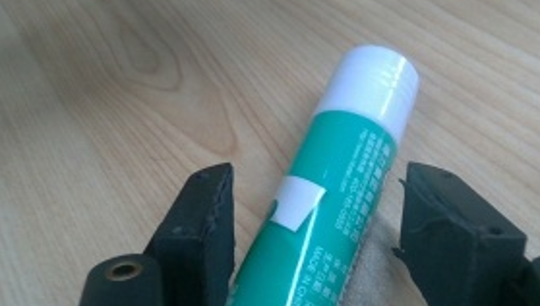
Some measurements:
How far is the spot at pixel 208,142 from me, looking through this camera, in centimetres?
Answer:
14
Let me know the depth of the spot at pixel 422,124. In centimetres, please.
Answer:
13
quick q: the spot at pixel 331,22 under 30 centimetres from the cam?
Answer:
yes
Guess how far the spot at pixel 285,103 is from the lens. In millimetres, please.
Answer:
144
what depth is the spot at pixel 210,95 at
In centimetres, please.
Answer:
15
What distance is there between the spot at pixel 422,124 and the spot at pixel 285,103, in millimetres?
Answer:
45
